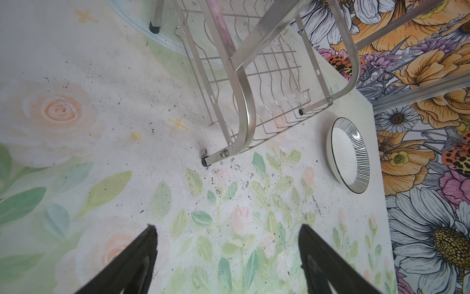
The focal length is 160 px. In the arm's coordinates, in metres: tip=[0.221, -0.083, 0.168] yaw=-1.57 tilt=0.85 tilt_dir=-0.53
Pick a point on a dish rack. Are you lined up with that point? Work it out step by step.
Dish rack: at (245, 101)
Spot straight below the gripper: (173, 206)
Error right in the image ≈ 0.026 m
Error up in the image ≈ 0.094 m
Image right, in the arm's axes = (cos(yaw), sin(yaw)) = (cos(-1.57), sin(-1.57)) = (0.001, -1.000)
Image up, in the arm's axes = (-sin(yaw), cos(yaw)) = (1.000, 0.001)
Move = error right × image right + error up × image up = 0.026 × (0.001, -1.000) + 0.094 × (1.000, 0.001) = (0.094, -0.026) m
New position = tip + move = (0.221, -0.083) + (0.094, -0.026) = (0.315, -0.109) m
Distance to move = √(0.094² + (-0.026)²) = 0.098 m
Lined up (within 0.02 m)? 0.098 ≥ 0.02, so no
